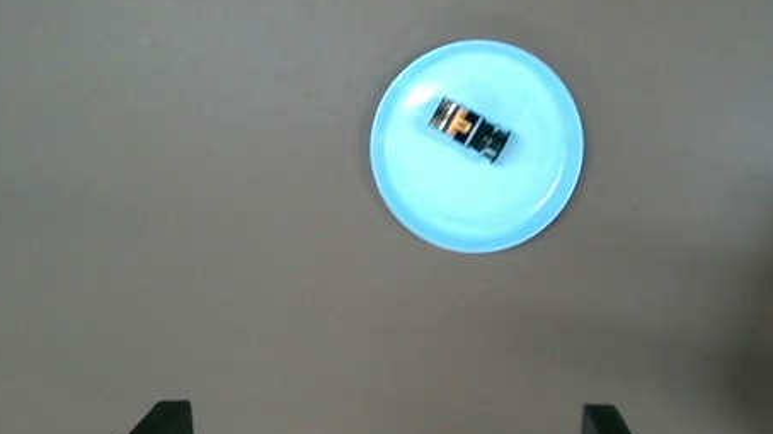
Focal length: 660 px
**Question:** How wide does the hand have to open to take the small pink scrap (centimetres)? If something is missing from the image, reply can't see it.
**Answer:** can't see it

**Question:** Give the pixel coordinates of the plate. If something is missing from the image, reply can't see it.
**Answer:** 475,211

